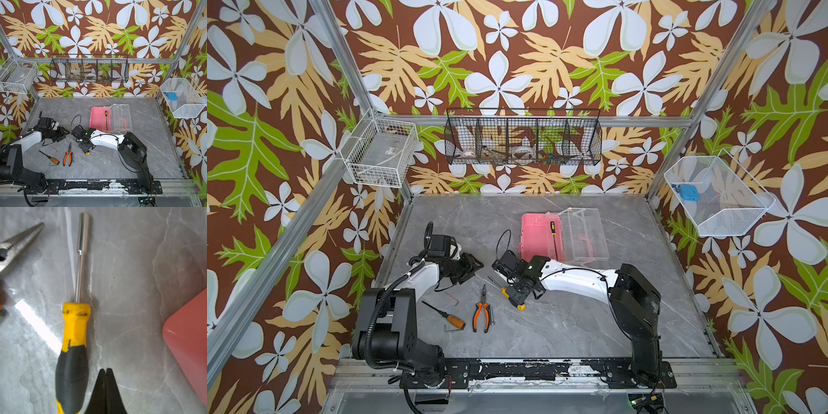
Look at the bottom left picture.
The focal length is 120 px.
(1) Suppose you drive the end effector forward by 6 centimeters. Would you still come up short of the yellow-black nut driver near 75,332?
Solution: Nope
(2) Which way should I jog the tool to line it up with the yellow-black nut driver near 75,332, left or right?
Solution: Left
